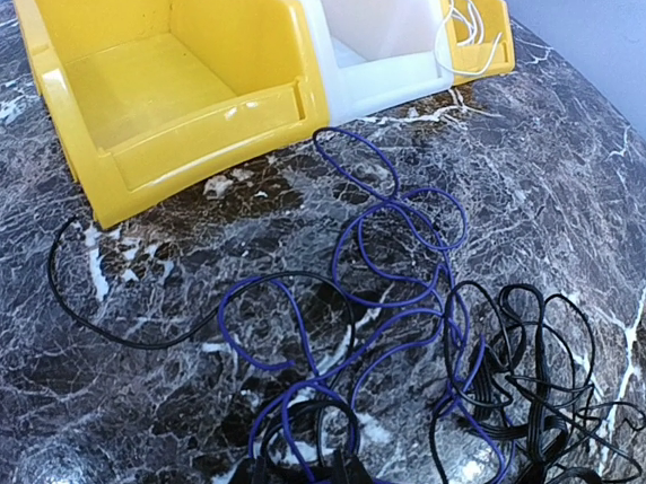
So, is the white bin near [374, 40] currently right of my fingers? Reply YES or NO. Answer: YES.
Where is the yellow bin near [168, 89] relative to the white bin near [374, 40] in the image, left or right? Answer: Left.
